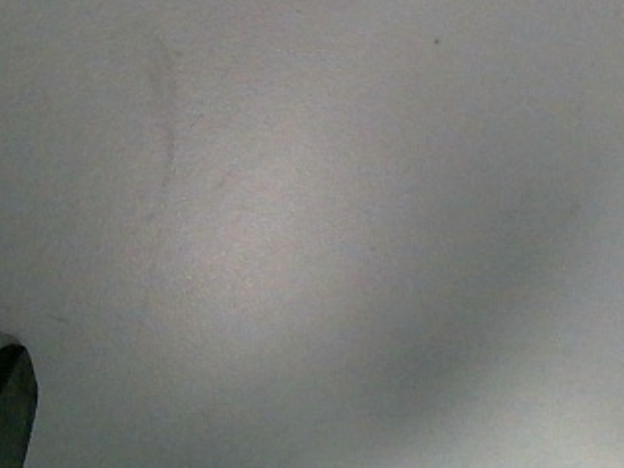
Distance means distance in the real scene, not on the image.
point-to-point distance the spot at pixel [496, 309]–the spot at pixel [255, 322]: 6.6 cm
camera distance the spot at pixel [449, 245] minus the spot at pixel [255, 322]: 2.0 cm
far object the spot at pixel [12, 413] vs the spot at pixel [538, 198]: The spot at pixel [538, 198]
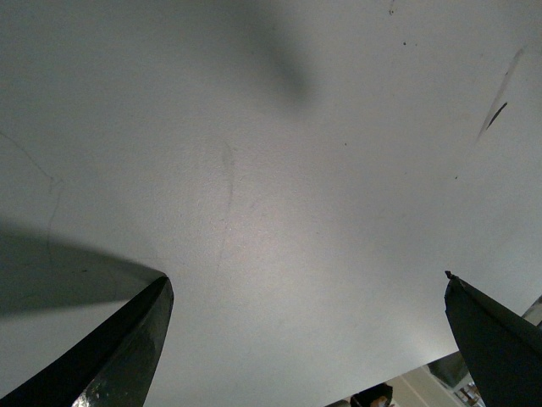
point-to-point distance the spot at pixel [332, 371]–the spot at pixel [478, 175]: 15.6 cm
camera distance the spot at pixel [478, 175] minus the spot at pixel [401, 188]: 3.7 cm
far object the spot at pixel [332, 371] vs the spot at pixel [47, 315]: The spot at pixel [332, 371]
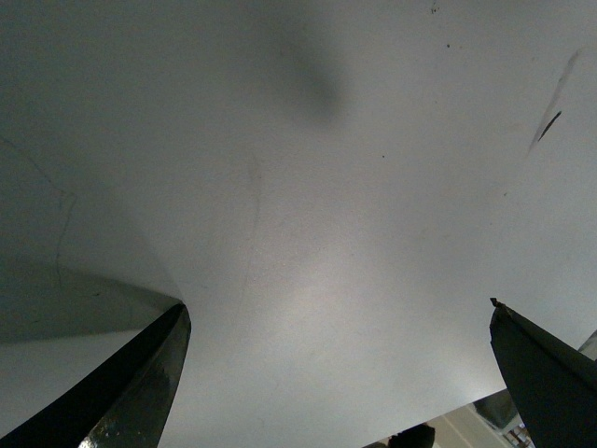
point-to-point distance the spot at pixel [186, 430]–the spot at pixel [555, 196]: 21.9 cm
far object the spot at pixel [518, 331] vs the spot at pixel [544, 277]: The spot at pixel [544, 277]
